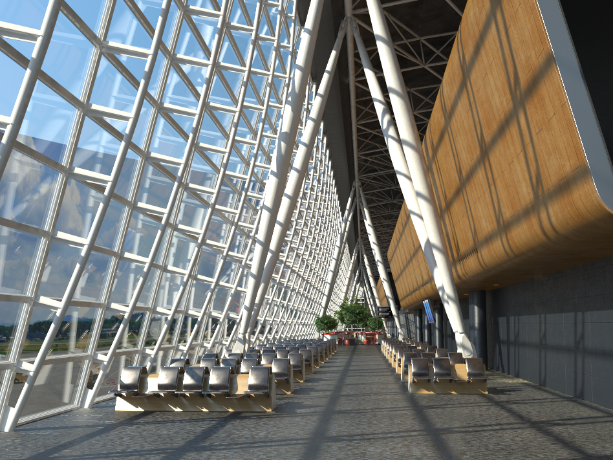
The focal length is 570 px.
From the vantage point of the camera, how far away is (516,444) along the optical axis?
7.86 m

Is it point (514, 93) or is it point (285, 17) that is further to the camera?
point (285, 17)

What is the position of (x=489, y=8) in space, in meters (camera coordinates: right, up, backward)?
(3.06, 3.68, -9.96)

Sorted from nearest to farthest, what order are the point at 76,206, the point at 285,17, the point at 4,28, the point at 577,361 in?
the point at 4,28
the point at 76,206
the point at 577,361
the point at 285,17

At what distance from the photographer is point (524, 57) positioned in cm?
893

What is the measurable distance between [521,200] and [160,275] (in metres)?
9.02

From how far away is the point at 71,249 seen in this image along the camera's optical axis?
34.2ft

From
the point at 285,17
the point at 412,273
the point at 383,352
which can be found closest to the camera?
the point at 285,17

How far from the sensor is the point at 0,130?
806 centimetres

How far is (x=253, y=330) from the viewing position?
29360 mm

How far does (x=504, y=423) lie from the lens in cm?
956

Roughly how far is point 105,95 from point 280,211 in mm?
11492

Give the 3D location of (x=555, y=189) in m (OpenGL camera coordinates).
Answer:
(3.85, 0.62, -8.90)

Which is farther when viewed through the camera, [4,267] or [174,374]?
[174,374]

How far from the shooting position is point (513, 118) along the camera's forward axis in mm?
10015

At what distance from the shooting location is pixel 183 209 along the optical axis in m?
15.7

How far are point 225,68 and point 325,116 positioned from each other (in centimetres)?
1936

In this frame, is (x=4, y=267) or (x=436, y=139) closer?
(x=4, y=267)

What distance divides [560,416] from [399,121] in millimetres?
10743

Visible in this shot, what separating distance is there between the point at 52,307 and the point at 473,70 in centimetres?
904

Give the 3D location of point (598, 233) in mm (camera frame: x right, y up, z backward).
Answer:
(4369, -53, -8567)

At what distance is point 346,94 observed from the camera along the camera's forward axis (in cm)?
3261

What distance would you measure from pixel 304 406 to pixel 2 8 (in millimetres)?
8650
